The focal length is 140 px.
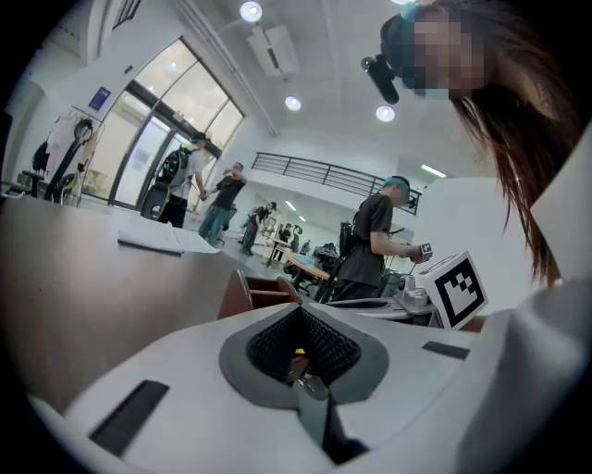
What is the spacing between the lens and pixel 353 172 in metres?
3.904

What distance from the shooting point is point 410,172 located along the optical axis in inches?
148.47

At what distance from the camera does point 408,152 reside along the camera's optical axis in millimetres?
3522

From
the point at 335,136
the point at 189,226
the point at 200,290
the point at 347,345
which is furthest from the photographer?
the point at 335,136

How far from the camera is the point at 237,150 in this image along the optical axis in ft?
13.502

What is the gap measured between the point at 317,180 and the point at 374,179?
172.6 centimetres

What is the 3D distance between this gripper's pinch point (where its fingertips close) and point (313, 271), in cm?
108.8

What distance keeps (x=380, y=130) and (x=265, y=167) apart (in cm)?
424.5

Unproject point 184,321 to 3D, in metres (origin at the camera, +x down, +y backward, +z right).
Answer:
(0.149, -0.181, -0.195)

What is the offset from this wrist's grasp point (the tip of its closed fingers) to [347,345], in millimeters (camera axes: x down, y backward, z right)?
(40, 12, 35)

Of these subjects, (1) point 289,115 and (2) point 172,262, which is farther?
(1) point 289,115

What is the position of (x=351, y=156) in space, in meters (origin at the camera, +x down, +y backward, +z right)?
(-2.567, -4.003, 1.767)

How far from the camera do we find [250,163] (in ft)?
15.900

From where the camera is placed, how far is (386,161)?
370.8 centimetres

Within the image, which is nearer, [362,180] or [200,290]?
[200,290]

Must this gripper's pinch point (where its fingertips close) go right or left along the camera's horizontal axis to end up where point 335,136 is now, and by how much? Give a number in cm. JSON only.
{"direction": "right", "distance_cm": 133.8}

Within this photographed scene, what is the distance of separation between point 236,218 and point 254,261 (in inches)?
105.46

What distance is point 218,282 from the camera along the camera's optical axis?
361mm

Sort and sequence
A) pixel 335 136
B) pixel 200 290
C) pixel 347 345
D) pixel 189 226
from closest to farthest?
pixel 347 345 → pixel 200 290 → pixel 189 226 → pixel 335 136

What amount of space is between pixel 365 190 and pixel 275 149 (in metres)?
3.625

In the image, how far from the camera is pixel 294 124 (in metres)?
4.546

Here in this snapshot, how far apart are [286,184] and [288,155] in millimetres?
1266

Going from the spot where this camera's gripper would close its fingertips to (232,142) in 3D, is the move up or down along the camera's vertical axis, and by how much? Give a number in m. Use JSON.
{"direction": "up", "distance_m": 3.110}

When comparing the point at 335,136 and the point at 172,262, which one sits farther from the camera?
the point at 335,136

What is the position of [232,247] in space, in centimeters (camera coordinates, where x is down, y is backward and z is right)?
(32.9, -380.9, -185.9)

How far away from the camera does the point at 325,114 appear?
3933mm

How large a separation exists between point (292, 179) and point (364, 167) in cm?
232.5
